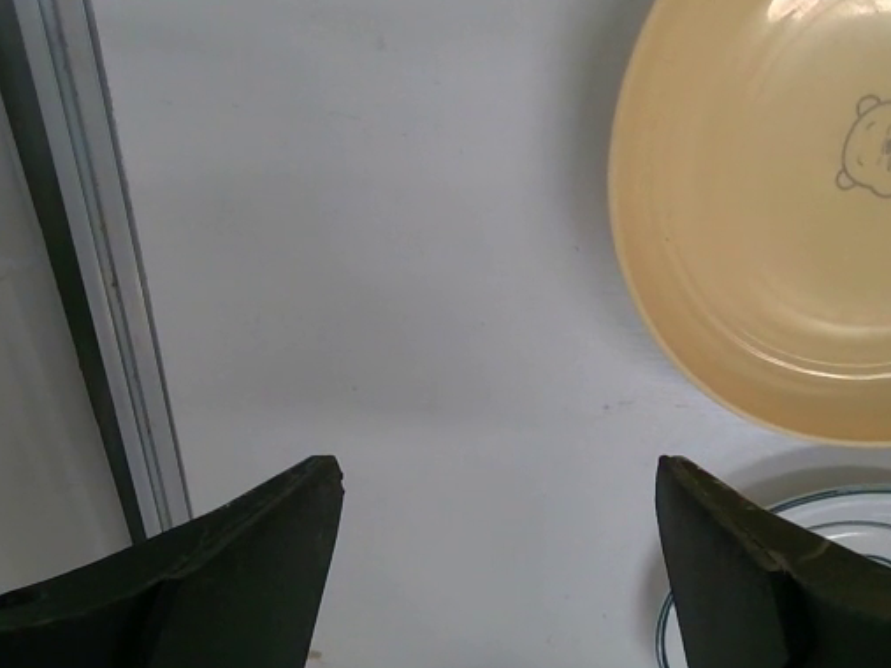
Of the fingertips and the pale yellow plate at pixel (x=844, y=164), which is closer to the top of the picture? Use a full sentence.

The pale yellow plate at pixel (x=844, y=164) is nearer the top of the picture than the fingertips.

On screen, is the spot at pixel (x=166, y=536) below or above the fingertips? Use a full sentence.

In the picture, the spot at pixel (x=166, y=536) is below the fingertips.

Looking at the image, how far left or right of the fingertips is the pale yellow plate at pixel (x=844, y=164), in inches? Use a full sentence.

Laterally, the pale yellow plate at pixel (x=844, y=164) lies away from the gripper tips by 4.5 in right.

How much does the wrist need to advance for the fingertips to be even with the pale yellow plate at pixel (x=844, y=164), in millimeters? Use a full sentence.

The forward offset of the pale yellow plate at pixel (x=844, y=164) from the gripper's fingertips along the tool axis is 120 mm.

